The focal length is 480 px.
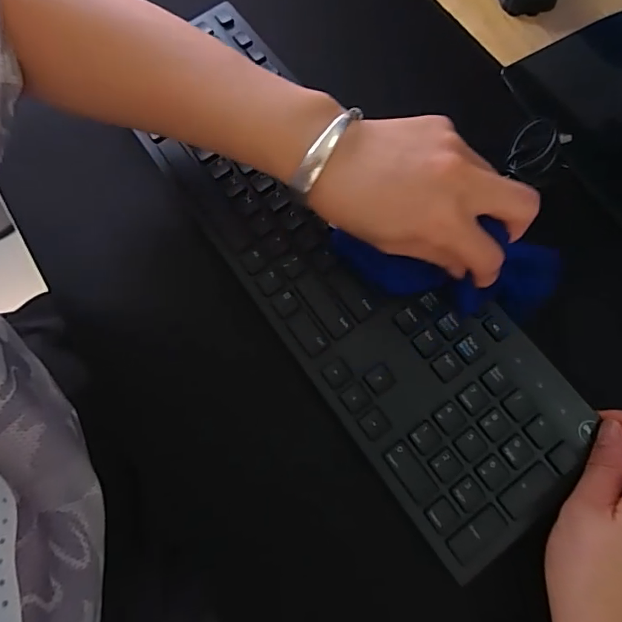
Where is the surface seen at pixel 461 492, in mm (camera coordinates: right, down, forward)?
(88, 104, 280)

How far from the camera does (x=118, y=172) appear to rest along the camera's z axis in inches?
14.44

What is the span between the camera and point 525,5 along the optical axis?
40.3cm

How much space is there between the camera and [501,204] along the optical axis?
0.248 metres

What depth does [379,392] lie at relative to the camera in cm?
30.0

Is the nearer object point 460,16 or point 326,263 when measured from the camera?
point 326,263

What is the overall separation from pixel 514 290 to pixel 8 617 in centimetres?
31.5

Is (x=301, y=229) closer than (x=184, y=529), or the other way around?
(x=301, y=229)

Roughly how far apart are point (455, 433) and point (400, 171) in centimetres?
15.8

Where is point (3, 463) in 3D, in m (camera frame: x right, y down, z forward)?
(-0.161, 0.080, 0.273)

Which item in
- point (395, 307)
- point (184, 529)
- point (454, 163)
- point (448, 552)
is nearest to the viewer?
point (454, 163)

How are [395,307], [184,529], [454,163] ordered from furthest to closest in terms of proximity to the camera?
[184,529] → [395,307] → [454,163]

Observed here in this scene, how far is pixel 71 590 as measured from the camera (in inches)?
10.82

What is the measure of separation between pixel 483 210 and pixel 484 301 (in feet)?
0.236

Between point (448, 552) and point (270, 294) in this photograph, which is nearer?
point (448, 552)

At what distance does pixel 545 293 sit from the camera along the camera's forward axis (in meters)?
0.303

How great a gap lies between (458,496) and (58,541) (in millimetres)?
225

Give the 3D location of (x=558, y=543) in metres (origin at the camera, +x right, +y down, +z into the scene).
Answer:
(0.129, 0.120, 0.249)

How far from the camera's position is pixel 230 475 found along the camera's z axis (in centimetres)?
36.7

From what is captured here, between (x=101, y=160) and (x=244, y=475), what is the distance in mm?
258

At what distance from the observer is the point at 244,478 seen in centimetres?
36.5

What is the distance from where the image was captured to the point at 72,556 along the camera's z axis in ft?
0.936

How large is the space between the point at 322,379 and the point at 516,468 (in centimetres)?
12.6
